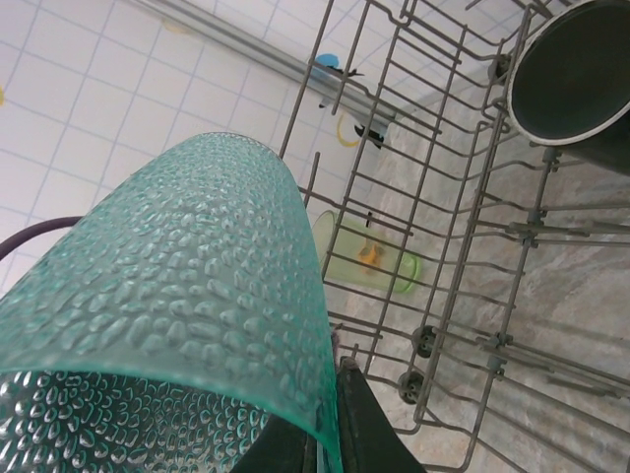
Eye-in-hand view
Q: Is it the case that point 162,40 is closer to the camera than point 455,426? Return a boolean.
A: false
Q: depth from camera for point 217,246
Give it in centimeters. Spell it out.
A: eight centimetres
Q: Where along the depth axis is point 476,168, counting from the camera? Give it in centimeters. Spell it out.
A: forty-seven centimetres
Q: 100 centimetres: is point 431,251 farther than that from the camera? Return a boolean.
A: false
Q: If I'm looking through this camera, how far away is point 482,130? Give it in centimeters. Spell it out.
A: forty-six centimetres
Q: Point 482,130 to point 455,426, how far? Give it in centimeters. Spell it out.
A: thirty-three centimetres
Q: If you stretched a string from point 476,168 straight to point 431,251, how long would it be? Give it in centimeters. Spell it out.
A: twelve centimetres
